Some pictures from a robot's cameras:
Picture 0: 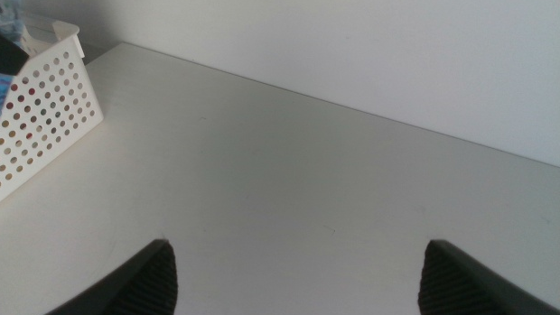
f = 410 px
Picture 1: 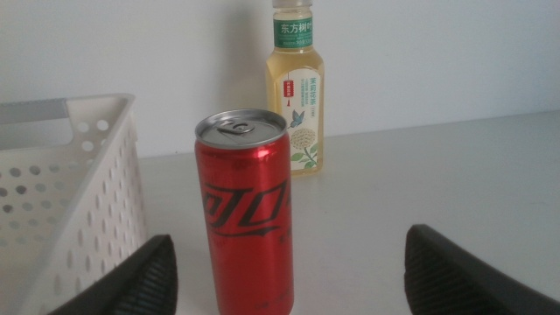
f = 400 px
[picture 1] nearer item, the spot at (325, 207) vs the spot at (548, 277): the spot at (548, 277)
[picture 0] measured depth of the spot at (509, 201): 0.472 m
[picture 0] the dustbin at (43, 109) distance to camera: 0.519 m
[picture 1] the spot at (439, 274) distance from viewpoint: 0.095 m
